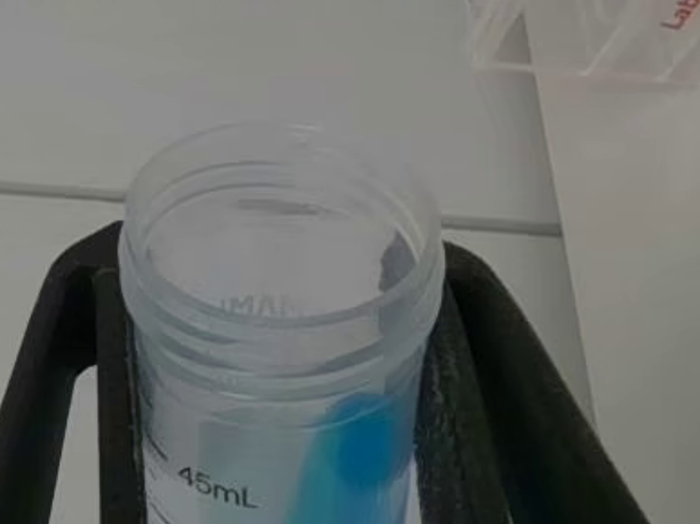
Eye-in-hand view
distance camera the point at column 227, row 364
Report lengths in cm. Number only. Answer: 10.7
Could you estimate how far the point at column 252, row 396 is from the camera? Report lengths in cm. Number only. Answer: 10.9
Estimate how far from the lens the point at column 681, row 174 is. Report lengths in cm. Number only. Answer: 39.1
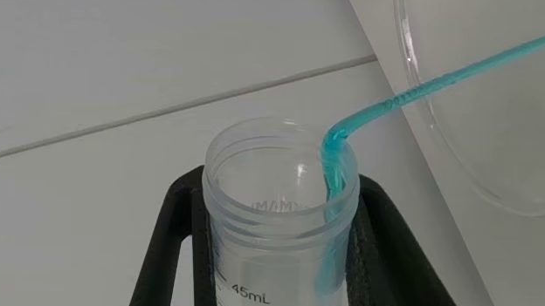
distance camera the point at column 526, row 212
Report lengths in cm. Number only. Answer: 32.7
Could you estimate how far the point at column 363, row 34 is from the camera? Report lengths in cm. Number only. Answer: 46.0
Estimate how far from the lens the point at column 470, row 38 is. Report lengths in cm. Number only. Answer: 32.4
